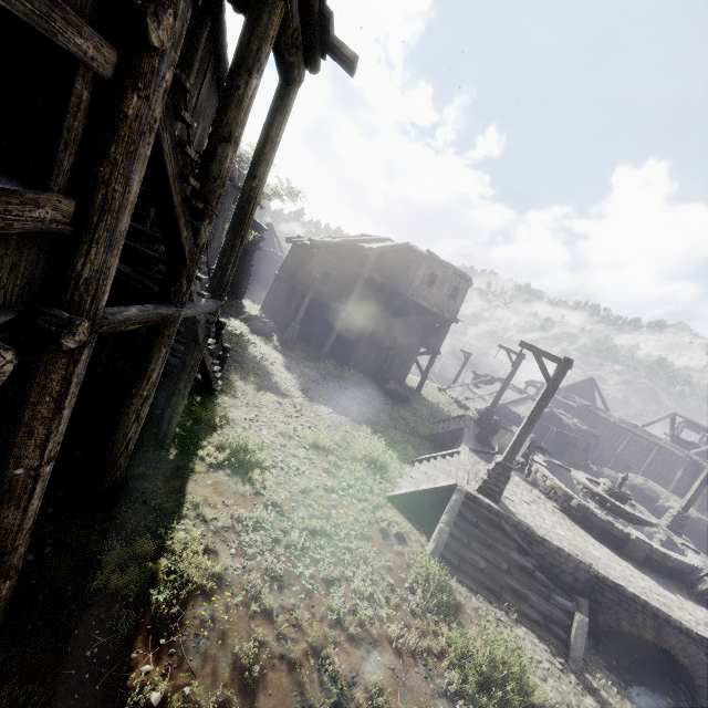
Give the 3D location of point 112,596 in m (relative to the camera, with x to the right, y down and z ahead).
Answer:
(-3.54, 3.56, 5.19)

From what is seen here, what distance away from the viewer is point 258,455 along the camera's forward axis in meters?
10.1

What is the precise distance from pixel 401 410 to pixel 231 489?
44.9 ft

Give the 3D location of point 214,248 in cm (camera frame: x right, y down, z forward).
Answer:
(-495, -374, 1252)

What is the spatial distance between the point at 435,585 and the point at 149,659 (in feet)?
19.1

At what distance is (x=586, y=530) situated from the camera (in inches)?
482

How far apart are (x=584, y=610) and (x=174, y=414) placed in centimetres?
1142

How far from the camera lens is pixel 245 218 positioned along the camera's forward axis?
766cm

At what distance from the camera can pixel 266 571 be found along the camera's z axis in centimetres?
664

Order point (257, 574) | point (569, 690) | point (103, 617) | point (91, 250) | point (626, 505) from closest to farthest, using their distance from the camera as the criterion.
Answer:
point (91, 250) < point (103, 617) < point (257, 574) < point (569, 690) < point (626, 505)

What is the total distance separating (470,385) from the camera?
35281 mm

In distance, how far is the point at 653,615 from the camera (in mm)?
8969

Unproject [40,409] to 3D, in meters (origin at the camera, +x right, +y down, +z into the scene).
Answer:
(-3.15, 0.56, 3.55)

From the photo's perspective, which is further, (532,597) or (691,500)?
(691,500)

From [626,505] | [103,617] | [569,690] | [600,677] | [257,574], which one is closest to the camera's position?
[103,617]

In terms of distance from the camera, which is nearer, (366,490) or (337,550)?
(337,550)

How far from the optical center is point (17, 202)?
2.53 metres

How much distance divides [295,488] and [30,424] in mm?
6776

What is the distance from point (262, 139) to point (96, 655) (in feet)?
29.1

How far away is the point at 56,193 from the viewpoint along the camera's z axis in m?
2.89

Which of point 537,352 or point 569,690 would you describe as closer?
point 569,690

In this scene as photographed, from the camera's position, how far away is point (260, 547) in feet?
23.0

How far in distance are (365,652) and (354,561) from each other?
6.11 ft
